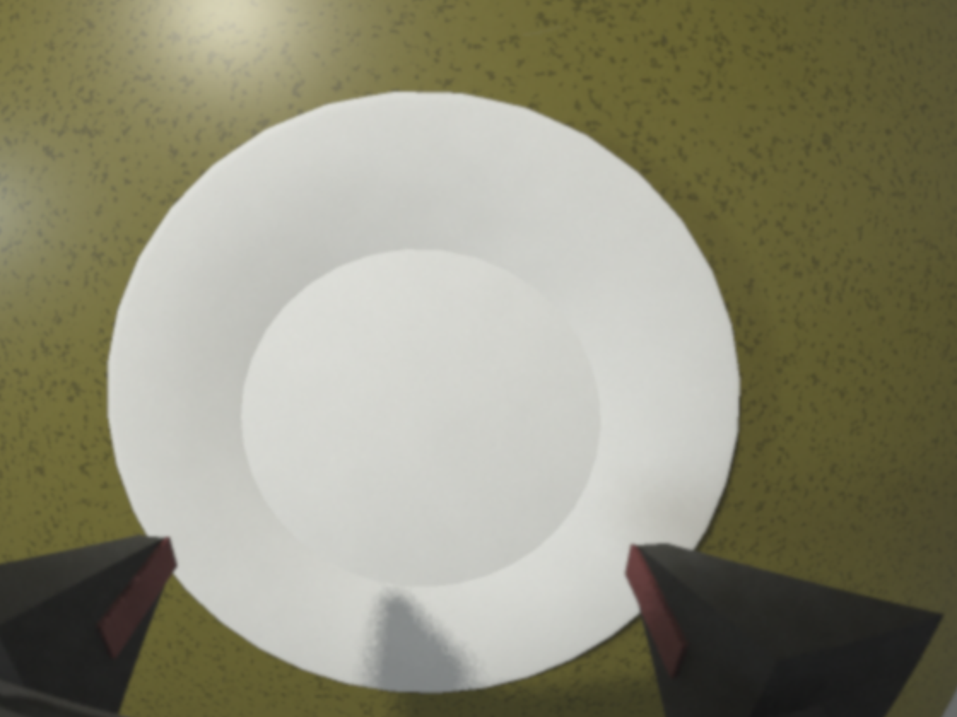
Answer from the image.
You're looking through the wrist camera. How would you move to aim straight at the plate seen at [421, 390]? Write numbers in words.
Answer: Zero centimetres to the right, one centimetre up.
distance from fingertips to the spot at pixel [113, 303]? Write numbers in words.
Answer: Fourteen centimetres.
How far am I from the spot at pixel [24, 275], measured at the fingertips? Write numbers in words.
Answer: Eighteen centimetres.
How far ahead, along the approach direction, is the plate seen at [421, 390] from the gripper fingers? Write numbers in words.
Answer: Eight centimetres.
